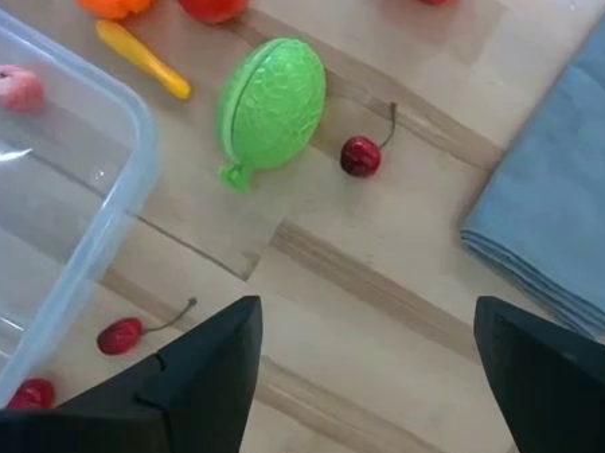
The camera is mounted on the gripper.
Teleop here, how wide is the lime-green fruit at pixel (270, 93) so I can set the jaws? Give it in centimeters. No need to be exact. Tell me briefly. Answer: The real width of the lime-green fruit at pixel (270, 93) is roughly 5 cm.
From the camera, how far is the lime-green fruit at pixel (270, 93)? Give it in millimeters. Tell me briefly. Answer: The estimated depth of the lime-green fruit at pixel (270, 93) from the camera is 214 mm.
